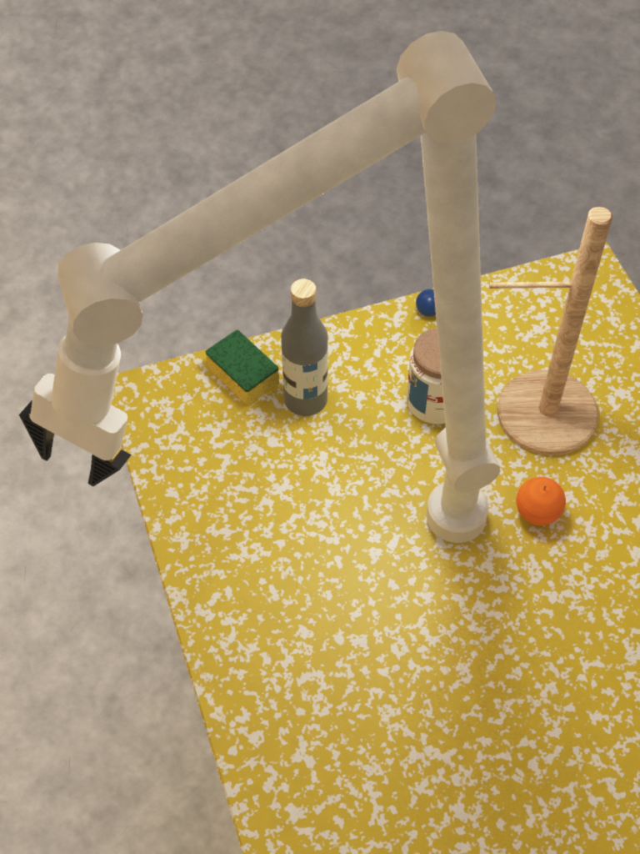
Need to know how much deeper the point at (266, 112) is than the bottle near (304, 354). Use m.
1.47
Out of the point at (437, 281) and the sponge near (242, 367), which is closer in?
point at (437, 281)
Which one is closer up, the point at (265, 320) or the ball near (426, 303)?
ball near (426, 303)
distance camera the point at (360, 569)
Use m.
1.52
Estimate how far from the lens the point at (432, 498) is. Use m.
1.54
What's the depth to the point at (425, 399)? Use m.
1.60
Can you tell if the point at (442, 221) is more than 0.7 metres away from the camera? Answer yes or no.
yes
